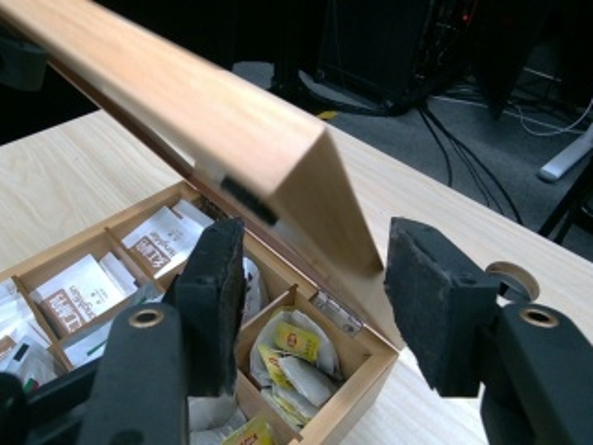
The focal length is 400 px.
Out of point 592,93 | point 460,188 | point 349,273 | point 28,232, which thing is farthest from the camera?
point 592,93

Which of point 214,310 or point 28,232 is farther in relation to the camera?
point 28,232

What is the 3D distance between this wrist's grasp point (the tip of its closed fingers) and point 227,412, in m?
0.19

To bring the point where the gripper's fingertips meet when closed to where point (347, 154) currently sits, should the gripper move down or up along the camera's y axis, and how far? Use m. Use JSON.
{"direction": "up", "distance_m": 0.094}

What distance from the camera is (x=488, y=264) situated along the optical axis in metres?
0.41

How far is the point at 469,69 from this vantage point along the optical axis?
6.776ft

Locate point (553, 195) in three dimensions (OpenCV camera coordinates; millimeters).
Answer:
(940, -99, 1507)

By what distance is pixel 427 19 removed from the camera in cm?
153.4

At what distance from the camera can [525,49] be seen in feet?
4.75

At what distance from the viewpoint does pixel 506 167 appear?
1615 millimetres

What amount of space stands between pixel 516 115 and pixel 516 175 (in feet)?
1.59

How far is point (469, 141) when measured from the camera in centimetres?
173.4

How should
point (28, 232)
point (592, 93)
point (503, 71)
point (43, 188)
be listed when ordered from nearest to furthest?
point (28, 232) → point (43, 188) → point (503, 71) → point (592, 93)

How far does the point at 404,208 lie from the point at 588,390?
1.372ft

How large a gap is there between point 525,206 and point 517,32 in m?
0.66

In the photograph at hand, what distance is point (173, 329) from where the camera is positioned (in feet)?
0.21

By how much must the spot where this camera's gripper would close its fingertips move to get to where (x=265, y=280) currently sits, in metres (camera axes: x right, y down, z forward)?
(-0.027, 0.037, 0.187)

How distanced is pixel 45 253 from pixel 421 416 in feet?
0.99

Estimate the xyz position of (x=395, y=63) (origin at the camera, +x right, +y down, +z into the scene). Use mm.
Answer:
(404, -649, 1662)

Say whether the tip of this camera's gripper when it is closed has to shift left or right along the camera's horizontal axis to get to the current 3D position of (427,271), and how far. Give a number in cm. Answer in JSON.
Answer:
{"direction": "right", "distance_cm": 2.1}

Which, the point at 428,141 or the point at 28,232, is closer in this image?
the point at 28,232

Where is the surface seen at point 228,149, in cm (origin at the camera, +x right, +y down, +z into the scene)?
(-1.0, -1.1, 6.0)

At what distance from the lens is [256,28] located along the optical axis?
1554mm

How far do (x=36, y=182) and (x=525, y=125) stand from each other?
1.98 metres

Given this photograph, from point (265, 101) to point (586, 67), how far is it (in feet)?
7.38

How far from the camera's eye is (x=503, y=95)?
1.58 meters

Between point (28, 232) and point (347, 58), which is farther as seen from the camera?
point (347, 58)
